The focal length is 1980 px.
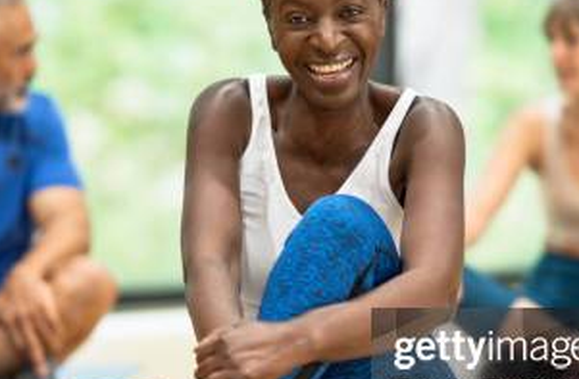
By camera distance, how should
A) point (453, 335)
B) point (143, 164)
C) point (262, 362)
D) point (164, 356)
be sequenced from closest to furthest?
point (262, 362) → point (453, 335) → point (164, 356) → point (143, 164)

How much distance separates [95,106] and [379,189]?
3623 mm

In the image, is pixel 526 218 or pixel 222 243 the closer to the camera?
pixel 222 243

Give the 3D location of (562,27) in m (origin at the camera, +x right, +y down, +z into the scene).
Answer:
(0.61, -0.36, 4.44)

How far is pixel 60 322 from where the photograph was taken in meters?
4.03

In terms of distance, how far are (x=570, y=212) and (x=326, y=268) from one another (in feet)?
7.67

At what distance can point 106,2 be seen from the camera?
6.09 m

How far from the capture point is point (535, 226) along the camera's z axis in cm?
692

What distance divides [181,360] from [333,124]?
7.99ft

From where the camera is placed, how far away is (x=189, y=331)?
18.5ft

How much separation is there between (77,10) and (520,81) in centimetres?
168

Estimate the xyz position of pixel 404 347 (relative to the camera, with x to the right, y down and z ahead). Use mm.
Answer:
(135, 184, 2313)

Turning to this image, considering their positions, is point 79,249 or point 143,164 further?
point 143,164

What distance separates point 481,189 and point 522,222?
2448 mm

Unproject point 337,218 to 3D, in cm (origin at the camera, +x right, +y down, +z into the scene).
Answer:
(5, 3, 226)

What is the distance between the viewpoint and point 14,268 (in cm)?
403

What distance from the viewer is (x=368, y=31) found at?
2.46m

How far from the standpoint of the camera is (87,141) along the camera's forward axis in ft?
19.9

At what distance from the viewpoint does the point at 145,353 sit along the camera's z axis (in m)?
5.11

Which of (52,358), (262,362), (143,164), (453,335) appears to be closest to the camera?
(262,362)

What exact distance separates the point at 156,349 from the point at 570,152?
4.24ft

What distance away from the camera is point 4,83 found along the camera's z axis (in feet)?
13.2

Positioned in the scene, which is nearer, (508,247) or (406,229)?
(406,229)
